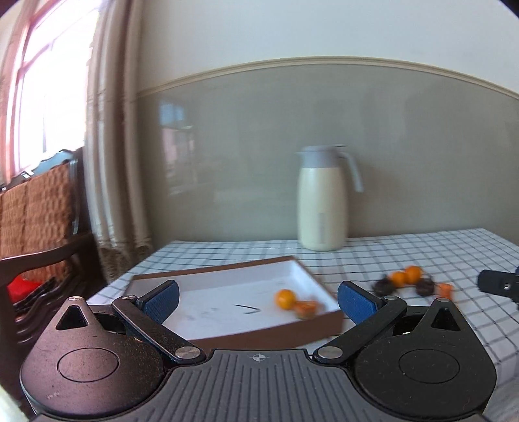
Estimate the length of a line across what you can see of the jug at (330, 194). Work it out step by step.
Physical size ≈ 27.1 cm
Endpoints: (329, 250), (331, 145)
Size in pixels = sqrt((331 - 329)^2 + (250 - 145)^2) = 105 px
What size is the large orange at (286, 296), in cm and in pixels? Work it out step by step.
Physical size ≈ 3.2 cm
Endpoints: (281, 308), (289, 290)
Size in pixels = sqrt((289 - 281)^2 + (308 - 290)^2) = 20 px
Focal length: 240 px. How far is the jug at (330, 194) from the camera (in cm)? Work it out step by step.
Depth = focal length * physical size / size in pixels = 240 * 27.1 / 105 = 61.9 cm
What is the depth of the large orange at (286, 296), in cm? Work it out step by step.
Depth = focal length * physical size / size in pixels = 240 * 3.2 / 20 = 38.4 cm
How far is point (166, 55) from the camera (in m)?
0.682
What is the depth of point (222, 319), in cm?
36.2
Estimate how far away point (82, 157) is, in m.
0.691
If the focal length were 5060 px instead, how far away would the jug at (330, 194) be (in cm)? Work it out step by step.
Depth = focal length * physical size / size in pixels = 5060 * 27.1 / 105 = 1306.0 cm
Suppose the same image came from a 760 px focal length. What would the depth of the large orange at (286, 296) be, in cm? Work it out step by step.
Depth = focal length * physical size / size in pixels = 760 * 3.2 / 20 = 121.6 cm
